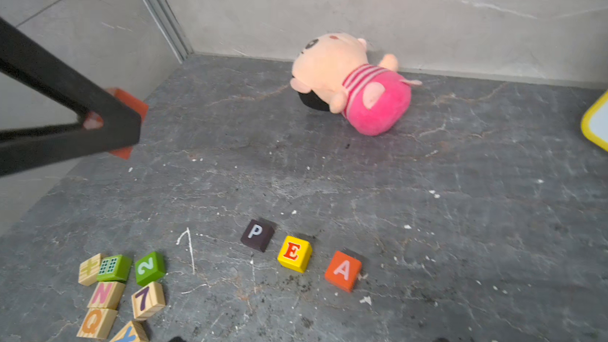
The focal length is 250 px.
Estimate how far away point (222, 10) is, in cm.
53.0
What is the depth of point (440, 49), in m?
0.395
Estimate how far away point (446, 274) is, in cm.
24.6
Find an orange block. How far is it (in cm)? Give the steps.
Position in the image: (343, 270)
Endpoints: (336, 286), (350, 257)
Size in the image = √((350 − 336)² + (286 − 257)²) = 32 px
True size ≈ 3.1 cm
Distance = focal length × true size ÷ size in the image = 250 × 3.1 ÷ 32 = 24.2 cm
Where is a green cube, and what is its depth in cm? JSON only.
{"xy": [150, 269], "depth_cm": 30.6}
